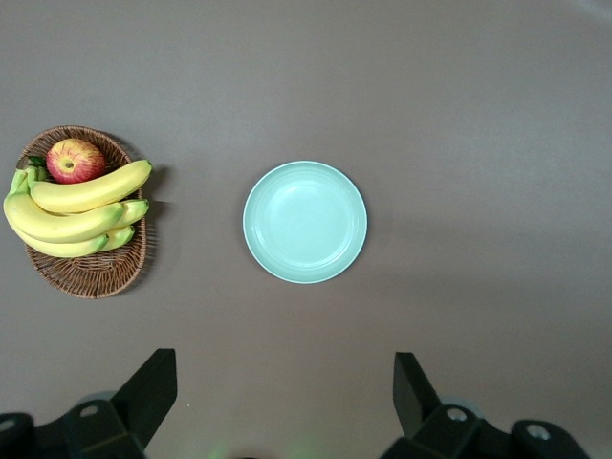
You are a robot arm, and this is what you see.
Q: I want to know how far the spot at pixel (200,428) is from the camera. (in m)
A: approximately 0.689 meters
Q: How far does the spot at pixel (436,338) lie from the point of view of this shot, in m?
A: approximately 0.646 meters
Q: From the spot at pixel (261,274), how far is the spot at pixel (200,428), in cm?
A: approximately 32.4 centimeters
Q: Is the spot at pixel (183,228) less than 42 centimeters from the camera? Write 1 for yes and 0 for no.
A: 0
